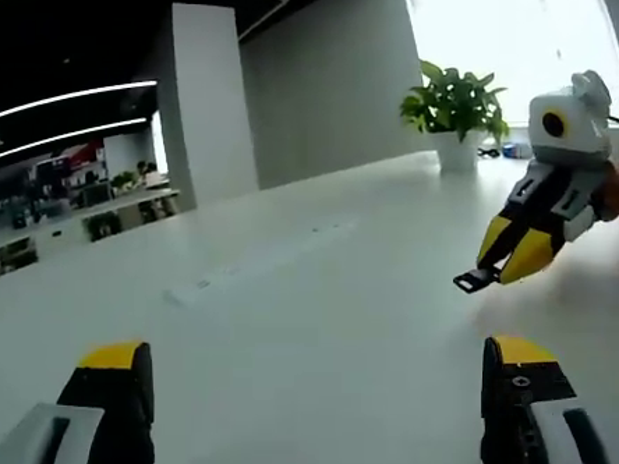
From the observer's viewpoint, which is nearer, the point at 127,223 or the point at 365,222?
the point at 365,222

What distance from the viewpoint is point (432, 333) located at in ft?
0.62

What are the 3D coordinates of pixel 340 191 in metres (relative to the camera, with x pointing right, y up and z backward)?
(0.086, 0.110, -0.800)

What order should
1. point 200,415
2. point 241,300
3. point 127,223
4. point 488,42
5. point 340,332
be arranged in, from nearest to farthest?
point 200,415 → point 340,332 → point 241,300 → point 488,42 → point 127,223

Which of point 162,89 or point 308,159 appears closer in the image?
point 162,89

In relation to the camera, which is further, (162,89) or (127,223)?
(127,223)

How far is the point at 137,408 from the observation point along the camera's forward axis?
64mm

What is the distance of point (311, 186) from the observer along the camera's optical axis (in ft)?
3.22

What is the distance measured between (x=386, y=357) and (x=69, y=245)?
7.000 feet

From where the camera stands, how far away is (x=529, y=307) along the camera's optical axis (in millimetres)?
180

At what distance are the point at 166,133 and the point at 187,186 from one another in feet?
2.02

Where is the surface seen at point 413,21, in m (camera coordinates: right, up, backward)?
(0.876, 1.741, -1.902)

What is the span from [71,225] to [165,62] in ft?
5.61

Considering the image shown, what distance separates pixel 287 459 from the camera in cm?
11.5

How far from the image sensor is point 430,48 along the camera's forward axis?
6.517ft

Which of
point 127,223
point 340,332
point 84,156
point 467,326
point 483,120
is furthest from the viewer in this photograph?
point 84,156

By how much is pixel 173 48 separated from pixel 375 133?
2003 millimetres

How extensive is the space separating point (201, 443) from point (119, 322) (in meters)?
0.20

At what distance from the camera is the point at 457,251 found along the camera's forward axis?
31.0 cm

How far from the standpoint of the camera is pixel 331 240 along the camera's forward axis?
42.5 cm

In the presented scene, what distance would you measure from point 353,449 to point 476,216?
15.61 inches

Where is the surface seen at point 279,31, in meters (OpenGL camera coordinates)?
(-0.350, 2.278, -2.805)

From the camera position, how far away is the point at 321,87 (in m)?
2.72
